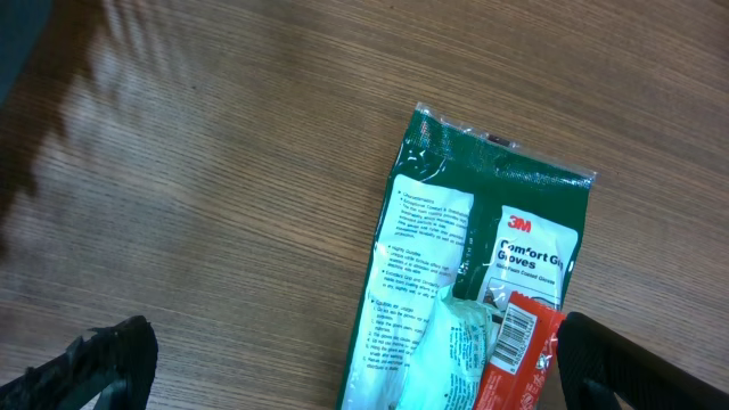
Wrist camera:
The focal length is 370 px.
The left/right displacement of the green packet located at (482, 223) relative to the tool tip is 7.3 centimetres right.
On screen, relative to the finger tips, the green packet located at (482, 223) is higher.
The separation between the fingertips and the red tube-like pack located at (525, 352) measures 12.9 centimetres.
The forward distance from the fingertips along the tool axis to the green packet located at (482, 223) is 13.1 centimetres.
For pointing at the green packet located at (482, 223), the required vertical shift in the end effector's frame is down.
